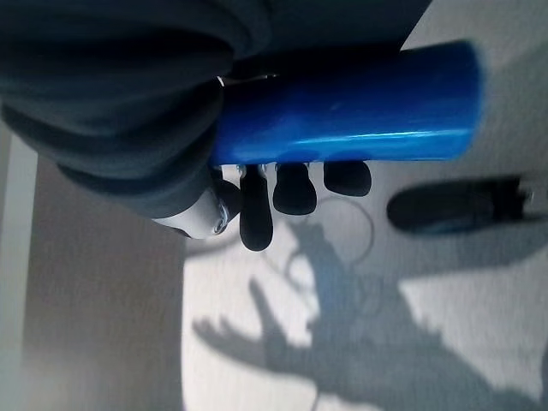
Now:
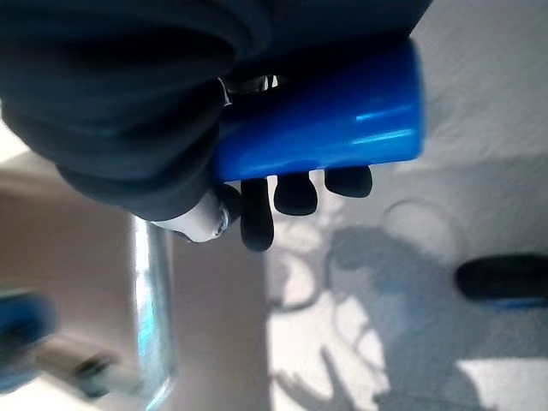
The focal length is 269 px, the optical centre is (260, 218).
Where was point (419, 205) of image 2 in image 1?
hidden
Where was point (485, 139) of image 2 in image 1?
hidden
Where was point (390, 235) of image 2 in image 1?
hidden
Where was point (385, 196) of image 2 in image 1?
hidden
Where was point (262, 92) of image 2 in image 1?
moved
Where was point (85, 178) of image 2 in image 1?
on the gripper
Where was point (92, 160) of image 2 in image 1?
on the gripper
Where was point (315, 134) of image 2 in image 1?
moved
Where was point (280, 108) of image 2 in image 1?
moved
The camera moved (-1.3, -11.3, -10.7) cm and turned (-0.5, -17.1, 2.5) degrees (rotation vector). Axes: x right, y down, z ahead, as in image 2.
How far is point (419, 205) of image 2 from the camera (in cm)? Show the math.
Match in image 1: hidden, so can't triangulate
Depth by eye ≈ 42.7 cm
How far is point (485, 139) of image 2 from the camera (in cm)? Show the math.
Match in image 1: hidden, so can't triangulate
Depth by eye ≈ 39.1 cm
